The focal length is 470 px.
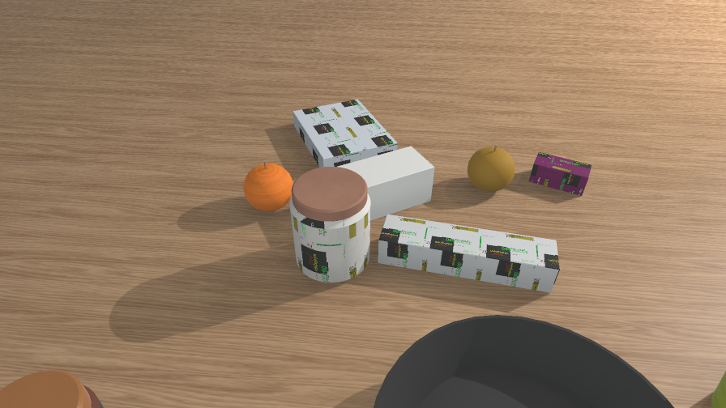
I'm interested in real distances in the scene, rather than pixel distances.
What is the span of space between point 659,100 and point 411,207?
0.578 m

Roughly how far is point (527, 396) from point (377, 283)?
0.603ft

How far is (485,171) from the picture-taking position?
60.7 centimetres

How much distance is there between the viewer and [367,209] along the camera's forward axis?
1.570 ft

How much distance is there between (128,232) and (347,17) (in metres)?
0.885

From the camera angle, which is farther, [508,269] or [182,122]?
[182,122]

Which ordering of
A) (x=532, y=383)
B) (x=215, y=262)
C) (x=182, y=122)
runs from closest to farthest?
(x=532, y=383)
(x=215, y=262)
(x=182, y=122)

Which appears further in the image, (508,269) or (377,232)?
(377,232)

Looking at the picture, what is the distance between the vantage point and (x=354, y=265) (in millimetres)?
500

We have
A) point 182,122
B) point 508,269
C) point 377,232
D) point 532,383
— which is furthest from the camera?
point 182,122

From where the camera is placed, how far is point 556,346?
1.361 feet

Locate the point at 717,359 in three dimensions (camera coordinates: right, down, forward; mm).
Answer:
(334, 147, 440)

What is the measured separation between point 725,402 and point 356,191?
362 millimetres

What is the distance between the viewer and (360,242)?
0.487 meters

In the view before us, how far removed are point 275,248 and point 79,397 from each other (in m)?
0.305

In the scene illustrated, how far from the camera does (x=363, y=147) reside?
677 millimetres

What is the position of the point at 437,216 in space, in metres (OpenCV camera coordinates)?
(0.097, 0.016, 0.601)

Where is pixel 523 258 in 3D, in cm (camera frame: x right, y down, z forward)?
(16.8, 5.8, 49.0)

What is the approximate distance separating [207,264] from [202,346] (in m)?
0.112

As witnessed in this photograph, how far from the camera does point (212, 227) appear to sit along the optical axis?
583 mm

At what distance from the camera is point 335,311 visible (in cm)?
48.2

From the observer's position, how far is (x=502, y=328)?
423mm

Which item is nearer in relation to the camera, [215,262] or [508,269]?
[508,269]
